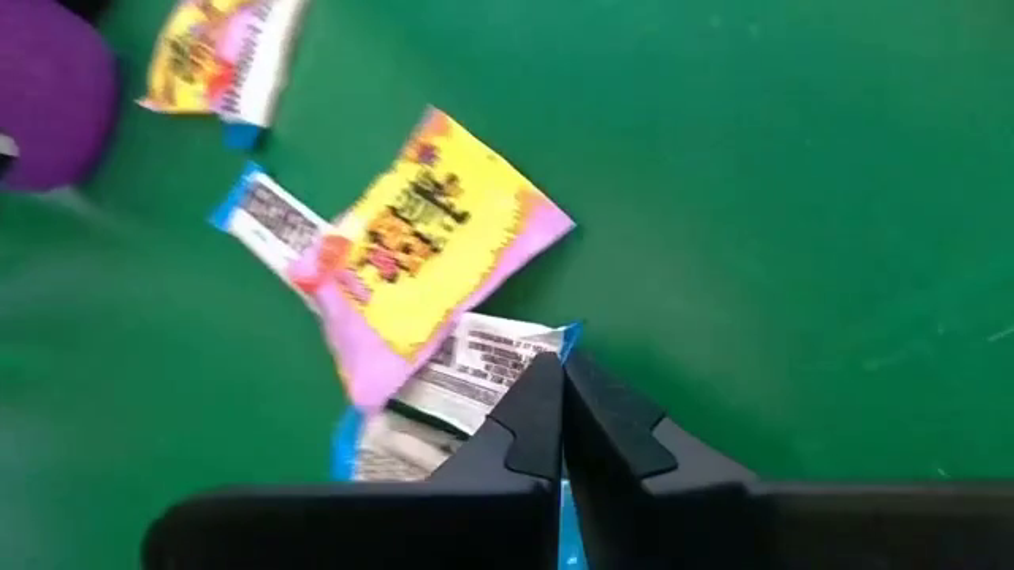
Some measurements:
- Width across the yellow-and-pink packet, please. Use centimeters. Roughly is fine. Reply in plain English.
- Around 8 centimetres, I'd say.
- Estimate the distance from the camera to the white-blue candy bar. Use centimeters. Roughly is fine. Reply in plain English.
- That's 14 centimetres.
- Estimate how far the yellow-and-pink packet at column 430, row 238 lies from the white-blue candy bar at column 472, row 363 in the physical scene. Use centimeters. Roughly is fine. Reply in plain English.
- Approximately 4 centimetres.
